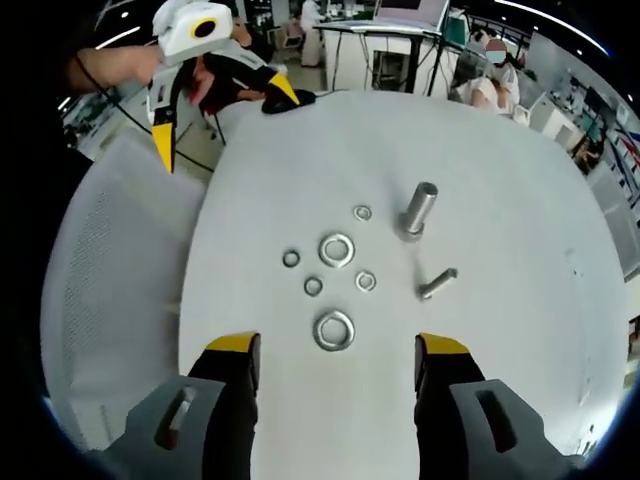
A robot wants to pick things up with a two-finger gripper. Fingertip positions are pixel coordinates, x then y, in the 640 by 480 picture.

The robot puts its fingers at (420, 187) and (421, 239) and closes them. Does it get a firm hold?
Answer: Yes

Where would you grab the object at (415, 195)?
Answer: [[398, 201], [436, 223]]

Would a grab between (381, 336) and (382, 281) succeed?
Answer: No

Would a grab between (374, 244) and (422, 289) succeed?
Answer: No

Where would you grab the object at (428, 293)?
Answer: [[433, 309], [438, 264]]

